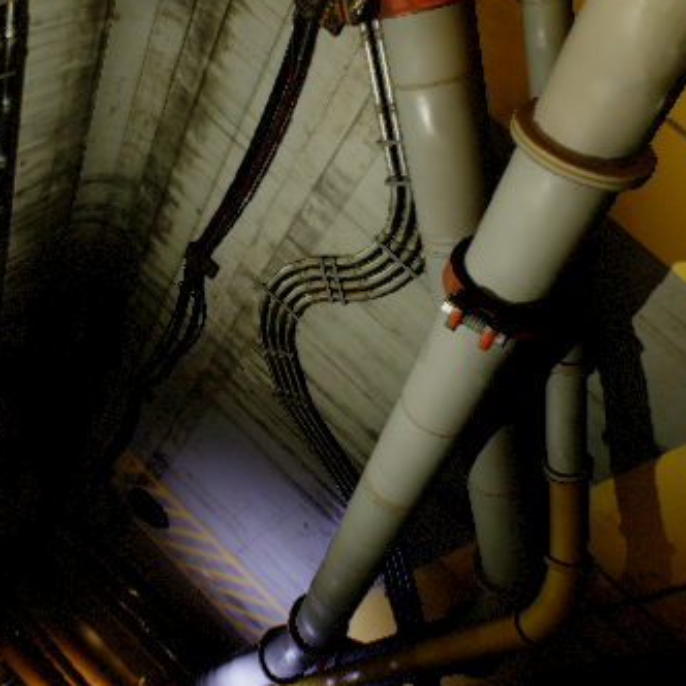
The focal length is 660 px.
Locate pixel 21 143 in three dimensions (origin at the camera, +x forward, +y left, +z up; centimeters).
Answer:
(514, 262, 164)

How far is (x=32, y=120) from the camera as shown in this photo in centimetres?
502

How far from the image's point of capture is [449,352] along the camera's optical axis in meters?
3.78

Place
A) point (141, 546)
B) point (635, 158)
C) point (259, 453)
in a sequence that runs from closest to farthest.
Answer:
point (635, 158) < point (259, 453) < point (141, 546)

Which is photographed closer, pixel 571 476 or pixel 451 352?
pixel 451 352

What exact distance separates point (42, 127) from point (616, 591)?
6.22 m

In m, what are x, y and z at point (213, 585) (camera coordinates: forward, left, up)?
(11.37, 2.17, -3.95)

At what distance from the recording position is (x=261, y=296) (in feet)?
21.0

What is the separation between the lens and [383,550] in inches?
216

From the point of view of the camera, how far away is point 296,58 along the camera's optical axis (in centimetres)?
454

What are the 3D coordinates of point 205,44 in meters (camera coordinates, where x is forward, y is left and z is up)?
(4.99, 1.10, 2.39)

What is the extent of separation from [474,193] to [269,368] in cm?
362

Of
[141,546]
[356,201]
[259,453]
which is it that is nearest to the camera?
[356,201]

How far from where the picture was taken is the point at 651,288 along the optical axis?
421 centimetres

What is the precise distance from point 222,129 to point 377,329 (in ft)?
7.13

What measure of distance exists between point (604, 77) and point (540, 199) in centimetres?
59

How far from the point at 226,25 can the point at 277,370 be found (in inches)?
132

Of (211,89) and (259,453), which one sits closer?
(211,89)

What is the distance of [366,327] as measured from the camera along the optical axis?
583 centimetres

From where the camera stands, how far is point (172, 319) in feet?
24.4

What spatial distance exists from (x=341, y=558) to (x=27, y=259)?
430cm

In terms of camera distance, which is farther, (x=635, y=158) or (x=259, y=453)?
(x=259, y=453)

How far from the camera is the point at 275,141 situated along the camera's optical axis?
17.0 ft
